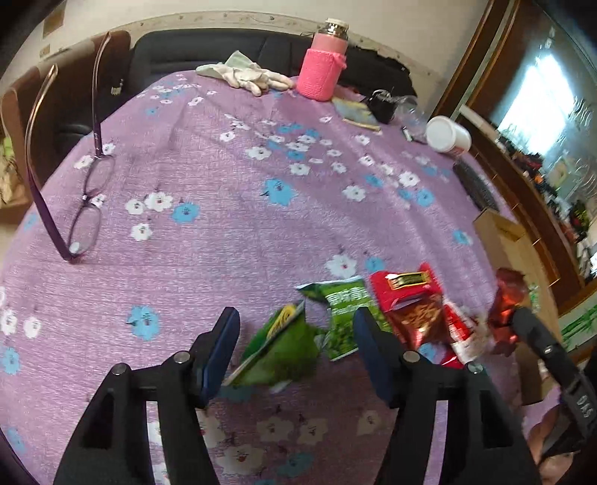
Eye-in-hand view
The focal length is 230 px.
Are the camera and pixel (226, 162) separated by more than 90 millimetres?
yes
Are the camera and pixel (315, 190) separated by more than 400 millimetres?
no
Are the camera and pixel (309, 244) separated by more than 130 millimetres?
yes
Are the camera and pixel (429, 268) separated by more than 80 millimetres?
yes
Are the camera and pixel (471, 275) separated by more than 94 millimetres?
yes
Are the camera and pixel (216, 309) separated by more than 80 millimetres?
yes
